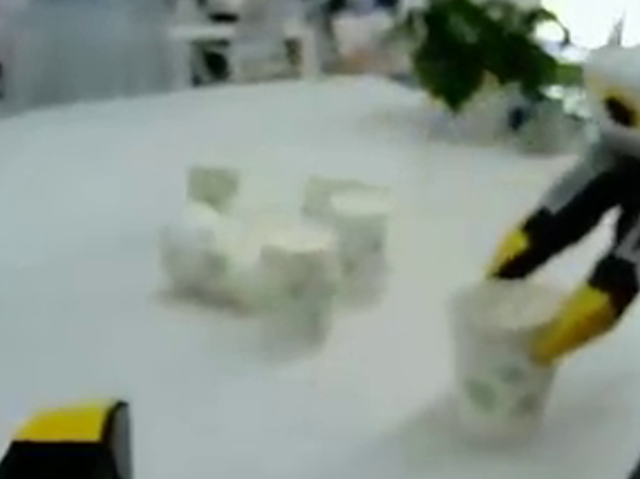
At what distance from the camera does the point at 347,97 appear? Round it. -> Looking through the camera, the point at 347,97 is about 1.16 meters away.
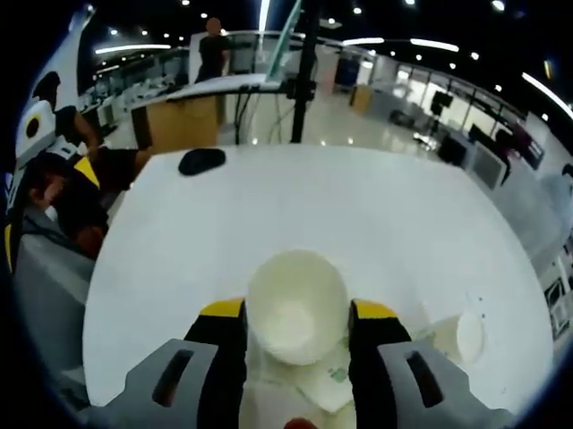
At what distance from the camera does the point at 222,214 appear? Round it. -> Looking through the camera, the point at 222,214 is about 0.26 meters away.
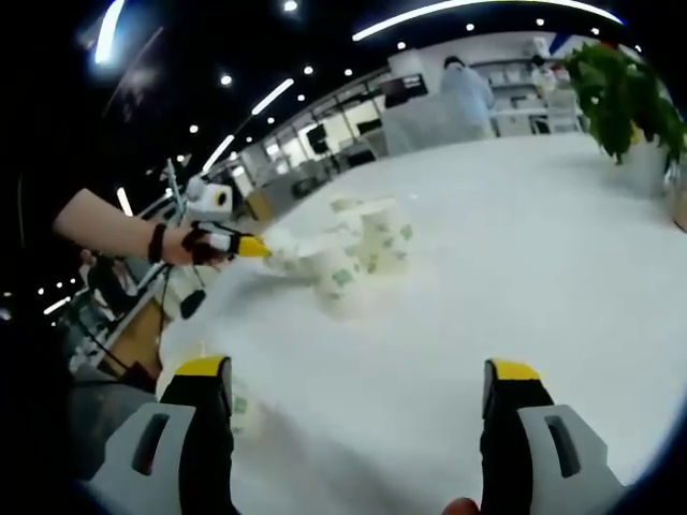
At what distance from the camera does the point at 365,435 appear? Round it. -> Looking through the camera, the point at 365,435 is about 0.13 meters away.
